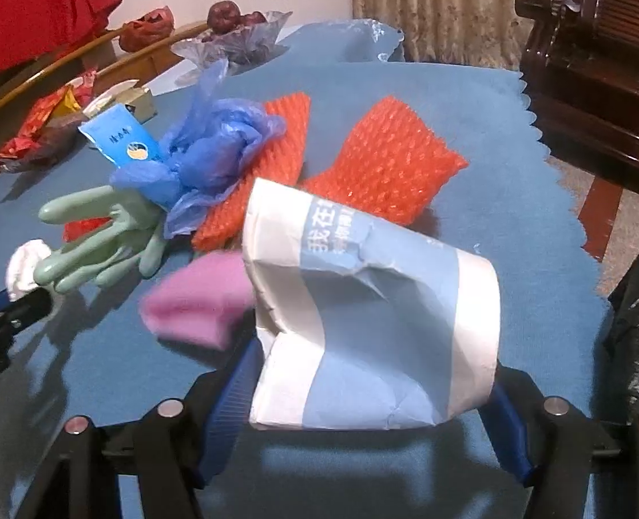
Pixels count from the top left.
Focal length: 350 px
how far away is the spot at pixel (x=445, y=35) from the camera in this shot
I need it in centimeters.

180.6

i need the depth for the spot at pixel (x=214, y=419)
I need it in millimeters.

75

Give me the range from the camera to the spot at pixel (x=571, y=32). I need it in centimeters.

95.8

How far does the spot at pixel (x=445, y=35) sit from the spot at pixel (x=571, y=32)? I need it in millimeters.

1004

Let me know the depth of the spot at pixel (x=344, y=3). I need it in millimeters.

2062

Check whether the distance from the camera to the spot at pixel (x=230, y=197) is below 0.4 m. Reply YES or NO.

YES

